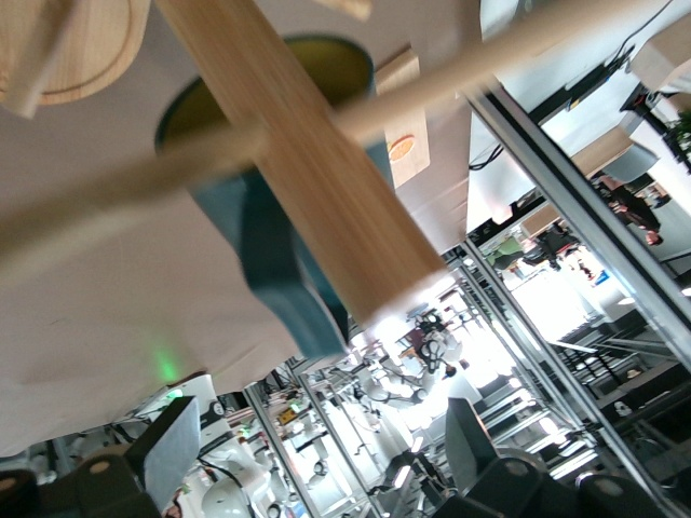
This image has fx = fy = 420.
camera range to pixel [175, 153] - 8.5 cm
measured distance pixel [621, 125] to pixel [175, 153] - 195.7 cm
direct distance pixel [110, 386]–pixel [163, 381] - 19.7 cm
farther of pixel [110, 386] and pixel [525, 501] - Pixel [110, 386]
